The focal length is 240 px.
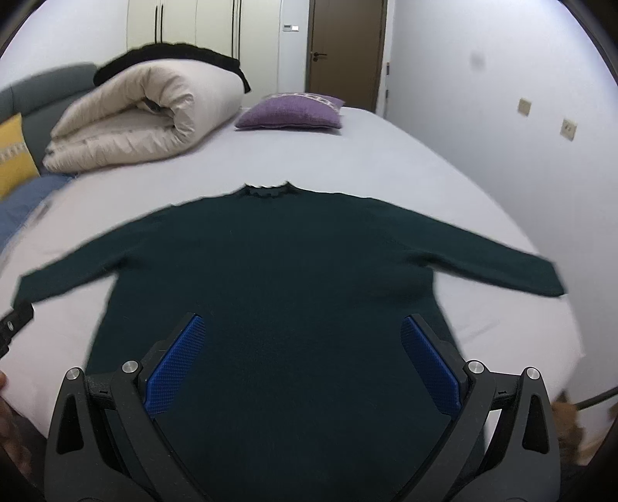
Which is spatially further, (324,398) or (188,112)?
(188,112)

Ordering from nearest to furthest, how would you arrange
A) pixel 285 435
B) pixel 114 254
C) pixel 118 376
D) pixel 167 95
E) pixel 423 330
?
pixel 118 376 → pixel 423 330 → pixel 285 435 → pixel 114 254 → pixel 167 95

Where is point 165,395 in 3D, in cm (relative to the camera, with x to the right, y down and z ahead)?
(-5.6, 5.4, 7.0)

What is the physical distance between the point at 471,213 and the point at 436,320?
40.2 cm

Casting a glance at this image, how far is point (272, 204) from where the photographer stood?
44.0 cm

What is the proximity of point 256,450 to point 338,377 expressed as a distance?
11.8 centimetres

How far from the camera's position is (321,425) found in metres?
0.195

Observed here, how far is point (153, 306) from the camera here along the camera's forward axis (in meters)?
0.262

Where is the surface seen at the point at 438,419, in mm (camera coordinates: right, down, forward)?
(146, 178, 188)

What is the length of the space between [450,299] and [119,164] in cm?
99.3

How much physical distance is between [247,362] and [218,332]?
0.052 m

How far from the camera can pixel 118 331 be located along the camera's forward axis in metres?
0.226

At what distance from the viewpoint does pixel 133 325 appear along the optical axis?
23.7 cm

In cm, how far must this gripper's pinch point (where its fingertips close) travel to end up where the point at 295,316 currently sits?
15.8

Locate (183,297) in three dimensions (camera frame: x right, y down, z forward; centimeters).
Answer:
(-16.2, 4.9, 28.0)

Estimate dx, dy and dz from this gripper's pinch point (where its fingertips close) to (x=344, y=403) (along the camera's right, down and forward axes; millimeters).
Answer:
(38, 113, 83)

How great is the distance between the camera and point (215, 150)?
0.656 m

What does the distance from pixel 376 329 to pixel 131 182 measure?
0.678m

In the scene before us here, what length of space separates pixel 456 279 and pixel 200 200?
500 mm

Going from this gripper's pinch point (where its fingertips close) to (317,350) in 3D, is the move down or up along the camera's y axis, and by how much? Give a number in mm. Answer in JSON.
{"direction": "down", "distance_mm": 66}

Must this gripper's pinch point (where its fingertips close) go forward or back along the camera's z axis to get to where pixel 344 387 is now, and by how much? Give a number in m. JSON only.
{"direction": "forward", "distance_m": 0.095}

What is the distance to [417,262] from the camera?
0.350 metres

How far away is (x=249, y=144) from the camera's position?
27.70 inches

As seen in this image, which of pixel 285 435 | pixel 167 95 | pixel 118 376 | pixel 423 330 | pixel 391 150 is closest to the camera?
pixel 118 376

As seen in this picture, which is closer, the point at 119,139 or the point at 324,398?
the point at 324,398

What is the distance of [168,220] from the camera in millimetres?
381

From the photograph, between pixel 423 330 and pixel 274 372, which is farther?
pixel 274 372
